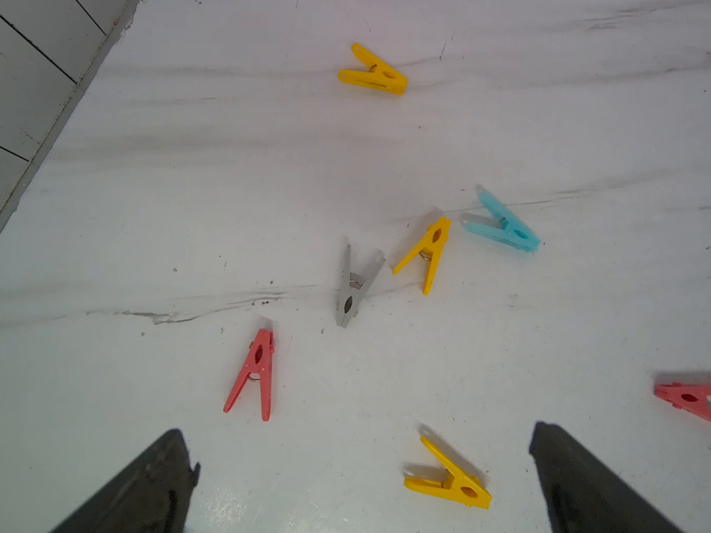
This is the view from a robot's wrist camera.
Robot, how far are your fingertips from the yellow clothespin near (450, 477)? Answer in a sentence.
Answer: The Euclidean distance from the gripper fingertips to the yellow clothespin near (450, 477) is 0.185 metres.
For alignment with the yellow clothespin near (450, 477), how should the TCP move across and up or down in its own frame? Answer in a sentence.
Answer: The gripper should go 0.068 metres to the right and 0.151 metres down.
